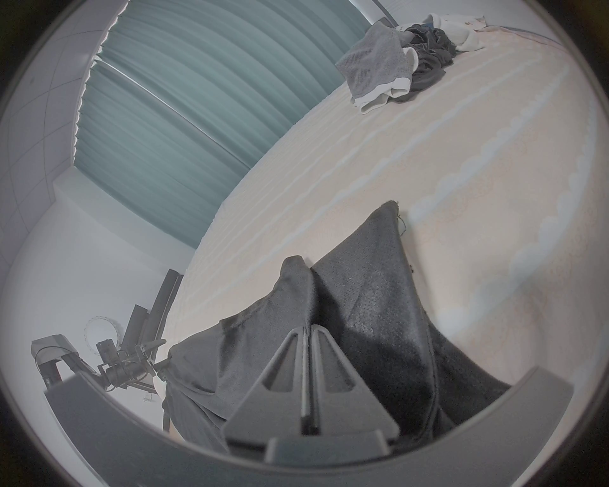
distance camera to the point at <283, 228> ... 24.5 centimetres
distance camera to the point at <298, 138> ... 55.0 centimetres
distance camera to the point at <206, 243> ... 80.9 centimetres
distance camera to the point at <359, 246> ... 12.1 centimetres
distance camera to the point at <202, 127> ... 114.0 centimetres
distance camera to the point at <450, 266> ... 7.6 centimetres
